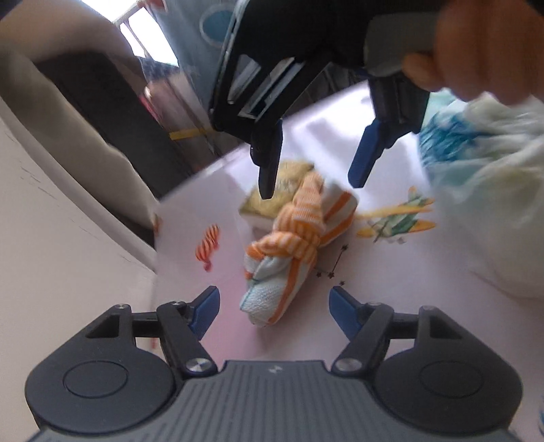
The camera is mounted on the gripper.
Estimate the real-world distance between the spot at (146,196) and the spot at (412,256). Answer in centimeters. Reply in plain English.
Around 38.1 centimeters.
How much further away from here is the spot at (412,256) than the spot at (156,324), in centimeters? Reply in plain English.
About 8.6 centimeters further away.
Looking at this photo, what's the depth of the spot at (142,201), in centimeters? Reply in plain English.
Estimated at 36.6 centimeters.
